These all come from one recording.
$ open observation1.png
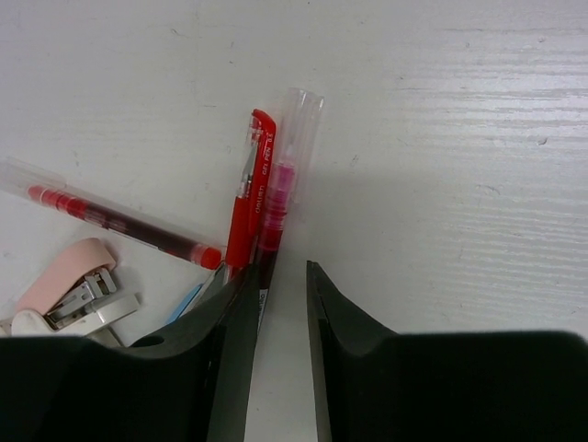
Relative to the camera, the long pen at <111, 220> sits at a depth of 17.6cm.
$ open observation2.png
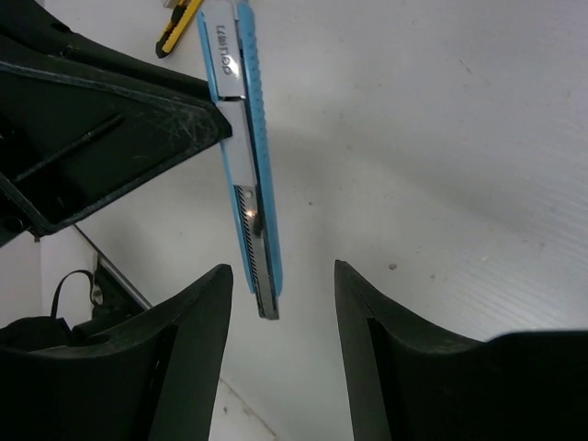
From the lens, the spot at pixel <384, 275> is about 22.8cm away.
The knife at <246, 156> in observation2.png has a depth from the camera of 13.3cm.
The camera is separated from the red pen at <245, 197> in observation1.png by 15.2cm.
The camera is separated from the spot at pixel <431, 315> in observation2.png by 21.4cm.
